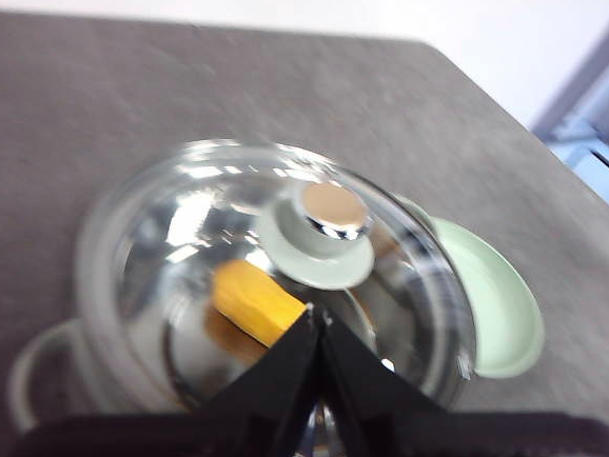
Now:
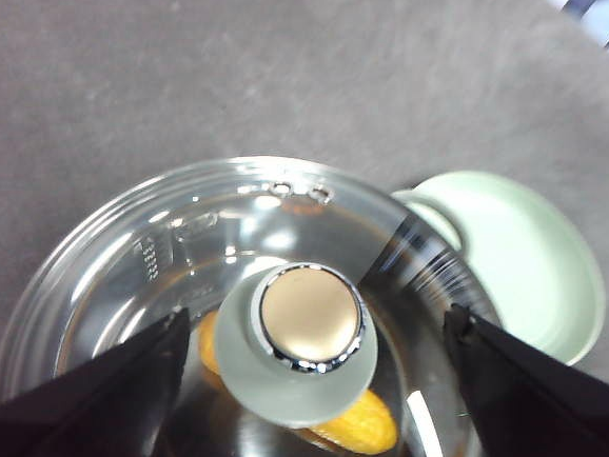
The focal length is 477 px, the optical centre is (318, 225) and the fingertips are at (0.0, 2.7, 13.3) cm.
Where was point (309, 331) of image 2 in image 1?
[331, 215]
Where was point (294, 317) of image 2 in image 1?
[322, 207]
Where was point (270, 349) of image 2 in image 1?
[307, 219]
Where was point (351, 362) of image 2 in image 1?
[349, 258]
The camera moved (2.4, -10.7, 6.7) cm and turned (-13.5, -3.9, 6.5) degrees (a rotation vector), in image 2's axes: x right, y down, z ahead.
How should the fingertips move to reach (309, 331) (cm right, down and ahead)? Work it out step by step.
Match in image 1: (331, 215)
Lens distortion: small
Corrected for the turn = (331, 215) rotated by (13.5, 3.9, -6.5) degrees = (357, 96)
Shift in y = 96 − 331 = -235 px
Pixels from centre = 96 − 225 = -129 px
Depth = (focal length × move down − pixels from centre × move ahead) / shift = (477 × (-10.7) − (-129) × 6.7) / (-235) = (-5103.9 − (-864.3)) / (-235) = -4239.6 / (-235) = 18.0 cm
Right of the camera = (x − centre x) × depth / focal length = (309 − 318) × 18.0 / 477 = -0.3 cm
Down from the camera = (y − centre y) × depth / focal length = (331 − 225) × 18.0 / 477 = 4.0 cm
From the fingertips = (right, down, depth) − fingertips = (-0.3, 4.0, 18.0) − (0.0, 2.7, 13.3) = (-0.3, 1.3, 4.7) cm
Between the fingers? no
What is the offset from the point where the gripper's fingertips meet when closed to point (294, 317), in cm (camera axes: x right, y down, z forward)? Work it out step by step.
Match in image 1: (322, 207)
Lens distortion: small
Corrected for the turn = (322, 207) rotated by (13.5, 3.9, -6.5) degrees = (347, 89)
Shift in y = 89 − 317 = -228 px
Pixels from centre = 89 − 225 = -136 px
Depth = (focal length × move down − pixels from centre × move ahead) / shift = (477 × (-10.7) − (-136) × 6.7) / (-228) = (-5103.9 − (-911.2)) / (-228) = -4192.7 / (-228) = 18.4 cm
Right of the camera = (x − centre x) × depth / focal length = (294 − 318) × 18.4 / 477 = -0.9 cm
Down from the camera = (y − centre y) × depth / focal length = (317 − 225) × 18.4 / 477 = 3.5 cm
From the fingertips = (right, down, depth) − fingertips = (-0.9, 3.5, 18.4) − (0.0, 2.7, 13.3) = (-0.9, 0.8, 5.1) cm
Between the fingers? no
